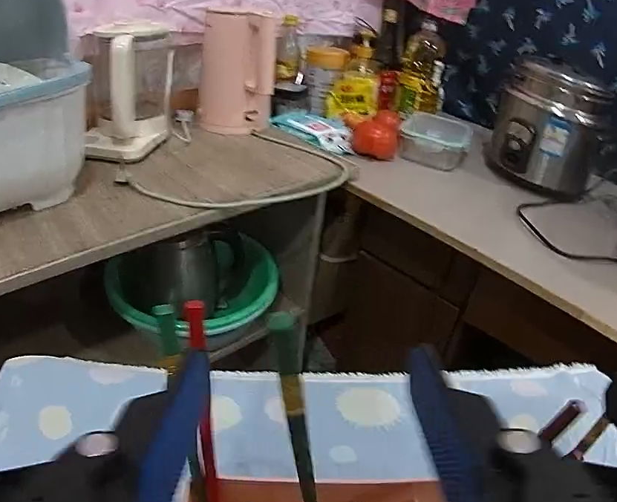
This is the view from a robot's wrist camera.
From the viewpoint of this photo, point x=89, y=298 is 898 millimeters away.
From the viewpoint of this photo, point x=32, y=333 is 802 millimeters away.
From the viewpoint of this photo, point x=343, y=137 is 913 millimeters away.
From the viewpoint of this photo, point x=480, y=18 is 1076 millimeters away.
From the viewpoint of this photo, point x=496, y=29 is 1059 millimeters away.
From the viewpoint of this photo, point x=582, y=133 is 767 millimeters away.
